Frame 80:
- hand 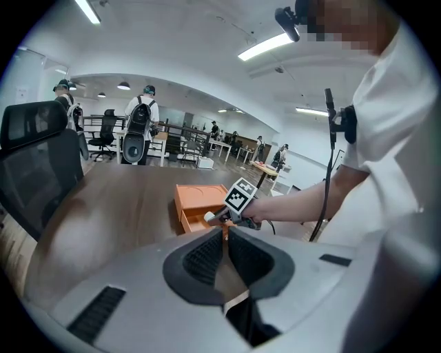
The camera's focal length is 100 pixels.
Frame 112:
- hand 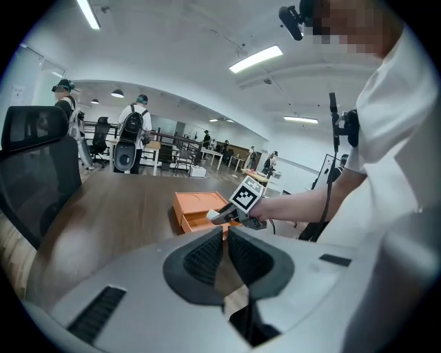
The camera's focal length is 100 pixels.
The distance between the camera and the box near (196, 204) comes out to 0.5 m.
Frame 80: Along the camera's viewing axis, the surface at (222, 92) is 2.8 m out.
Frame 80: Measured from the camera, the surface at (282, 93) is 2.9 m away.
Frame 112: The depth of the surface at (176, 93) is 2.3 m.
